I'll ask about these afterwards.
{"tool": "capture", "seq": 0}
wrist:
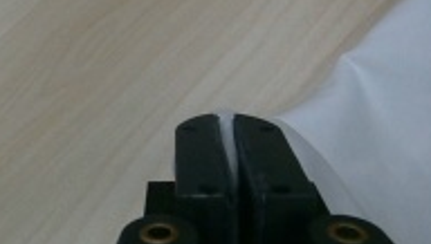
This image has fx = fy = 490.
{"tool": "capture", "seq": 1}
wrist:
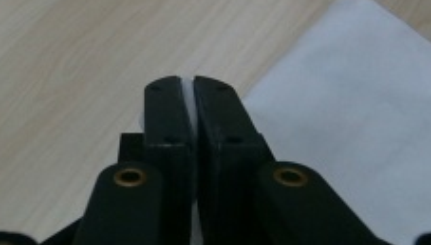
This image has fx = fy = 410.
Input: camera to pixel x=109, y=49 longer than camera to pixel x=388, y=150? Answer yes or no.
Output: Yes
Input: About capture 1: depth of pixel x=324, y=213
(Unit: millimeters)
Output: The depth is 65 mm.
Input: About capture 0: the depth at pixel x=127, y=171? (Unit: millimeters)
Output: 255 mm, roughly.
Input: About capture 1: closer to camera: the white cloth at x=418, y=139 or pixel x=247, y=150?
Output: It's pixel x=247, y=150.
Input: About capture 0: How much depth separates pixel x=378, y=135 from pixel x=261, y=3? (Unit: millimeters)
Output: The gap is 45 mm.
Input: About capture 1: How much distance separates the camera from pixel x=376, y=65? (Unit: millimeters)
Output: Estimated at 280 mm.
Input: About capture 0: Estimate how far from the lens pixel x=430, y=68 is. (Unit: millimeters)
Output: That's 252 mm.
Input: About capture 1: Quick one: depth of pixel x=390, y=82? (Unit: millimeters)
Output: Maybe 274 mm.
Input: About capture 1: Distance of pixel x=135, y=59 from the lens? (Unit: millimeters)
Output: 298 mm or so.
